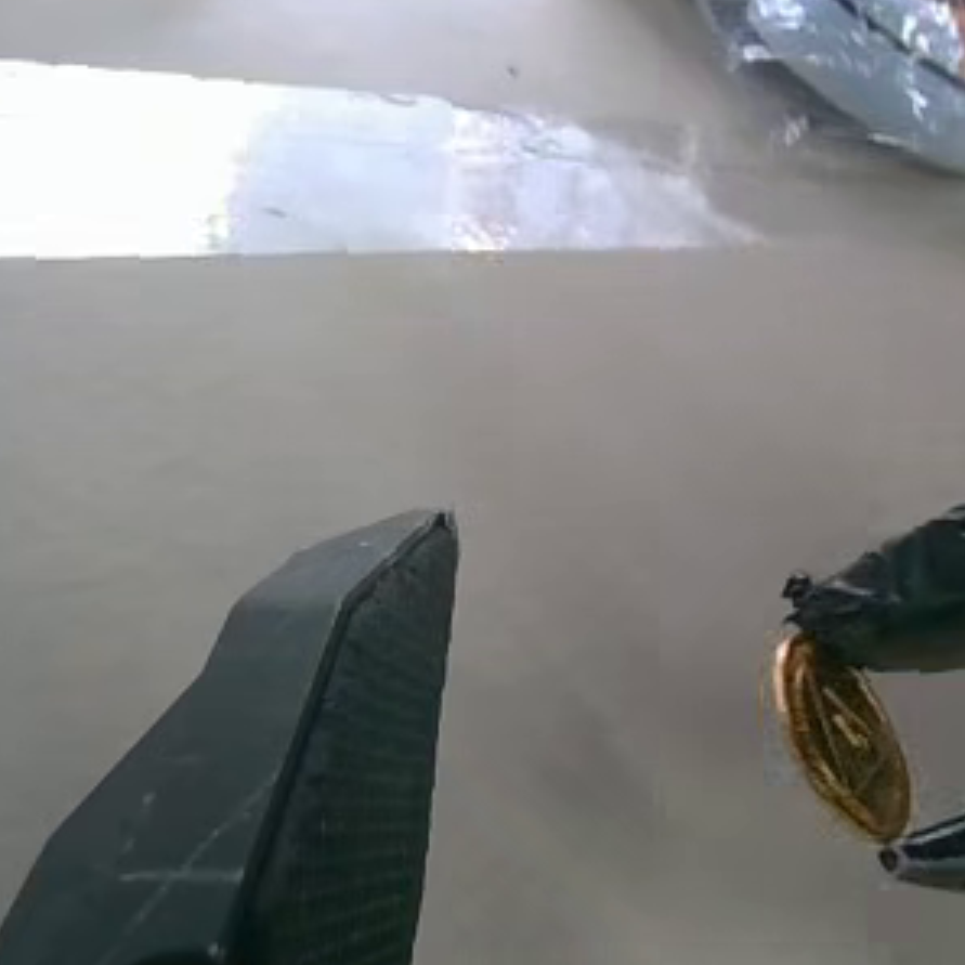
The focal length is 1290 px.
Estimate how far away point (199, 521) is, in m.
0.163
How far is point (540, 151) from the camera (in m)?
0.306
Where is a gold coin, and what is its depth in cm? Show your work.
Pixel: (830, 709)
Edges: (791, 635), (892, 838)
Apparent size = √((892 − 791)² + (838 − 635)²) = 227 px
Physical size ≈ 2.4 cm
Distance from the camera = focal length × physical size ÷ apparent size = 1290 × 2.4 ÷ 227 = 13.6 cm
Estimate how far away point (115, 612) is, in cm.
14.7
